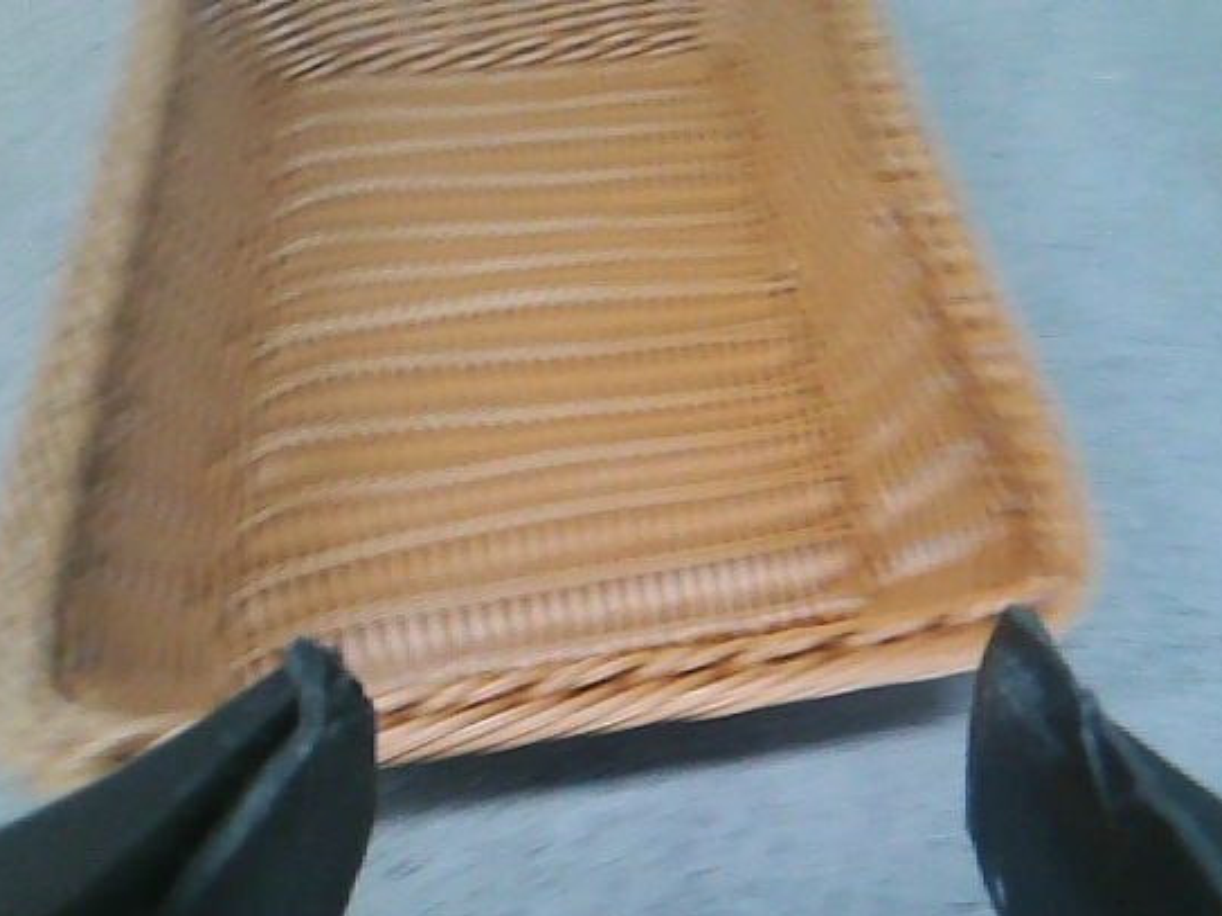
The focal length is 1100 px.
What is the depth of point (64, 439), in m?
0.256
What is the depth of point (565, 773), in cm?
28.2
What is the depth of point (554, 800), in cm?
27.8
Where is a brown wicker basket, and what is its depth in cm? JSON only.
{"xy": [550, 354], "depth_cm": 35.2}
